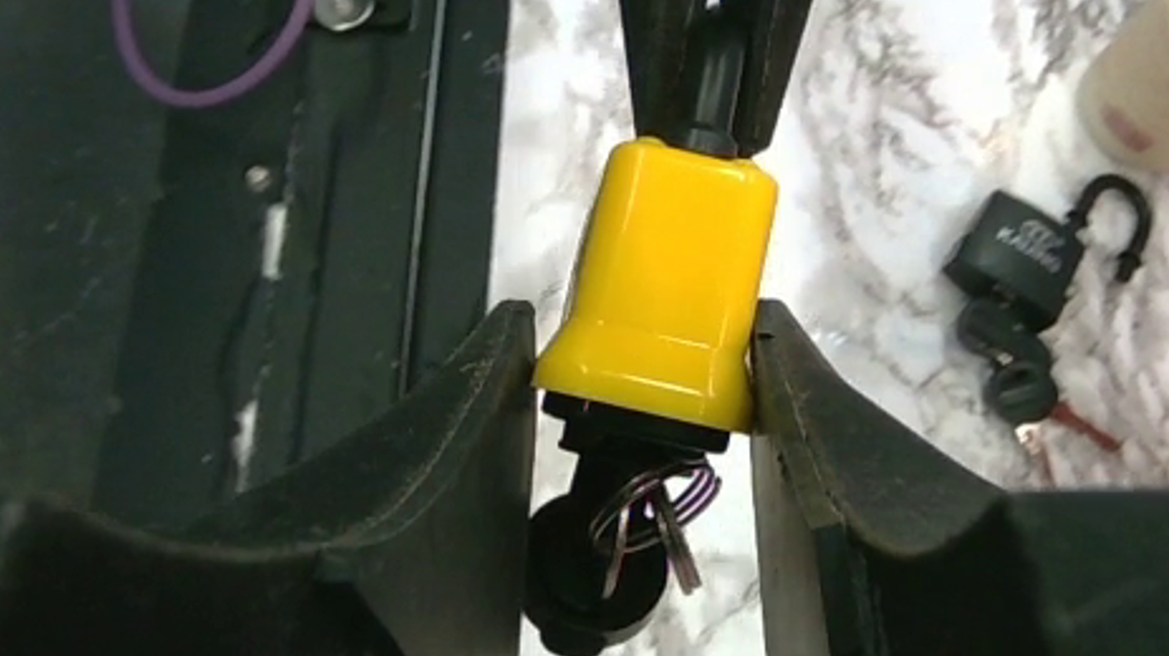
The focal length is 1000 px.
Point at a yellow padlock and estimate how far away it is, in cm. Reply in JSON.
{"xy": [655, 339], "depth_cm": 12.0}
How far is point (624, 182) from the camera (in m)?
0.126
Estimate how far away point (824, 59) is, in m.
0.528
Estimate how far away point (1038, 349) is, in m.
0.464
